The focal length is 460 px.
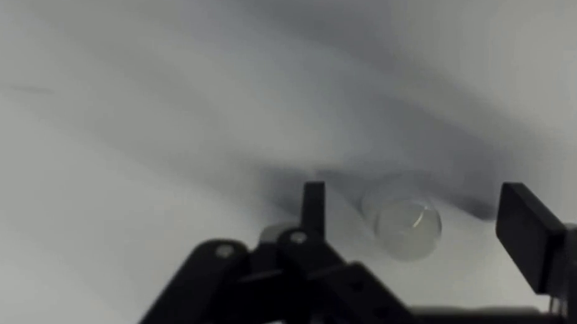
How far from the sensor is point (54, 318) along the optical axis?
19.8 centimetres

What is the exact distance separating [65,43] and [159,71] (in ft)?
0.118

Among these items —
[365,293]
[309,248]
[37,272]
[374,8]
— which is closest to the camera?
[365,293]

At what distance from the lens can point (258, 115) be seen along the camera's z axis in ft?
0.578

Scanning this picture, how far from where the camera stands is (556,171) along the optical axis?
169mm

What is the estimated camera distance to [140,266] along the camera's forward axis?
0.625ft

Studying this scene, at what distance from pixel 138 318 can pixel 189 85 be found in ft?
0.322

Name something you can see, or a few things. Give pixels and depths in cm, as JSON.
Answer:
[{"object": "lid", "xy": [408, 232], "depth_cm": 17.0}]

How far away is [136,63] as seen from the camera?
17.7cm

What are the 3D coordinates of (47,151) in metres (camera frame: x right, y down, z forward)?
(-0.093, -0.004, 0.186)

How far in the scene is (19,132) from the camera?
18.6cm

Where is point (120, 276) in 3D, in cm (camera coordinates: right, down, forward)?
(-6.7, 4.6, 19.2)

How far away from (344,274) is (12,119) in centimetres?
15.1

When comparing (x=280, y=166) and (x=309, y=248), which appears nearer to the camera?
(x=309, y=248)

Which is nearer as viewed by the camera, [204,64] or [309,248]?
[309,248]

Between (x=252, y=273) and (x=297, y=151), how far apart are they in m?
0.070

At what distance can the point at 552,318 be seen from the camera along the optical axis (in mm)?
91

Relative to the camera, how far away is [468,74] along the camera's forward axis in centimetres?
16.6
